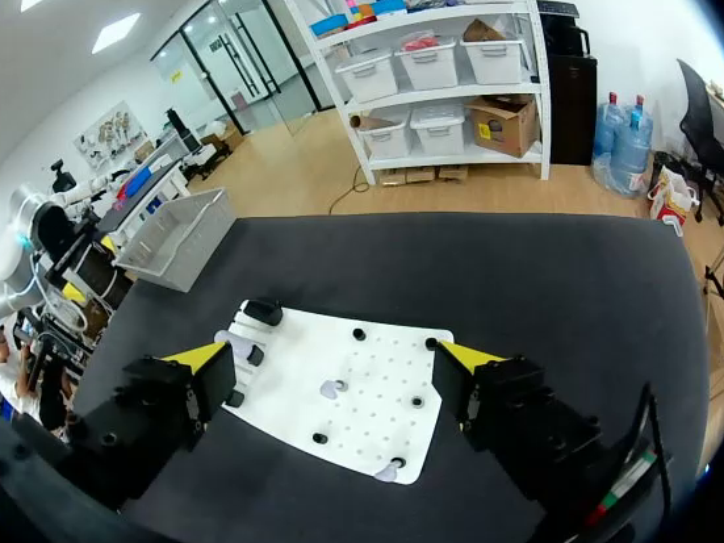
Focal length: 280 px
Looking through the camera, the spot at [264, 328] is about 350 millimeters away.
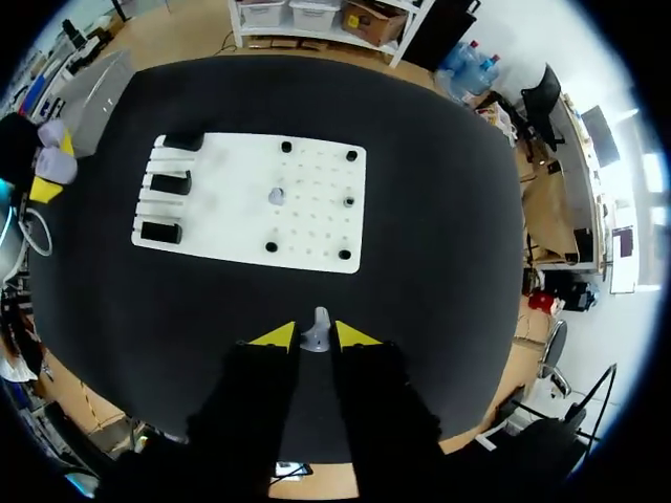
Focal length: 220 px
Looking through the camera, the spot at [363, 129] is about 271 millimeters away.
